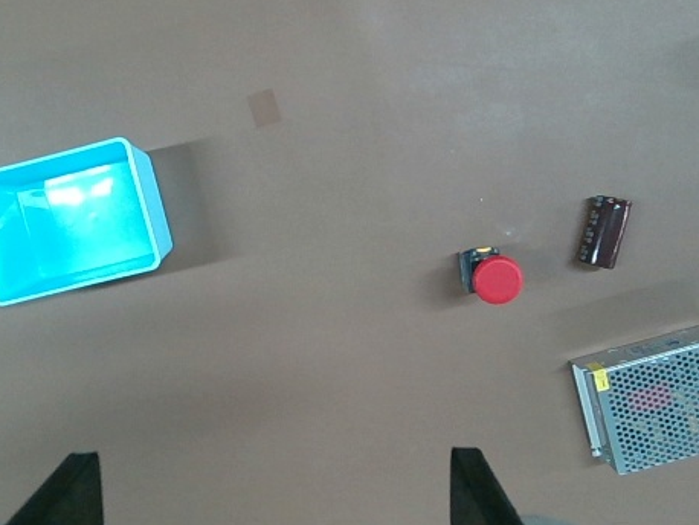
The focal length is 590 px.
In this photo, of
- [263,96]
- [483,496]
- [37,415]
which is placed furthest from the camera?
[37,415]

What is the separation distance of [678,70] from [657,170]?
8.7 centimetres

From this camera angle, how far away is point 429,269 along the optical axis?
0.543 meters

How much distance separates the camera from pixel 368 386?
0.556m

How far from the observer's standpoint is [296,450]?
0.563 metres

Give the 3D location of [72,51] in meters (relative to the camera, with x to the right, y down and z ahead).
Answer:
(-0.248, -0.189, 0.506)

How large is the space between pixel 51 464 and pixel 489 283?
1.453 feet

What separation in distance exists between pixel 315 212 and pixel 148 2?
237mm

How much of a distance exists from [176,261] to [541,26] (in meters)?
0.385

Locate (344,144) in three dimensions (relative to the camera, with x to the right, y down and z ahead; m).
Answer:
(-0.005, -0.106, 0.525)

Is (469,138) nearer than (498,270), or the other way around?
(498,270)

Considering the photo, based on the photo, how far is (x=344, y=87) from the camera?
0.518 metres

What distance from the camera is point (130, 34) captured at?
506mm

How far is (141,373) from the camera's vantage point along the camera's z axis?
54.8cm

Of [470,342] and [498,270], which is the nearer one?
[498,270]

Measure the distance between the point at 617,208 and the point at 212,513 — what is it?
46.4 cm

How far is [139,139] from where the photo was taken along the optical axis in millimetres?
519

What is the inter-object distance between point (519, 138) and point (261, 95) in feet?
0.761

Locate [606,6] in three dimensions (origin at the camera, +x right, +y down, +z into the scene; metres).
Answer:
(0.223, -0.222, 0.515)

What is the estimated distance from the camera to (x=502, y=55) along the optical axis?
0.519 m

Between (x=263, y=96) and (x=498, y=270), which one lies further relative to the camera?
(x=263, y=96)

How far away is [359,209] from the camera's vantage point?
1.751 ft

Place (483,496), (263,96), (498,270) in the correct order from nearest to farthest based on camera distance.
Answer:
(483,496) < (498,270) < (263,96)
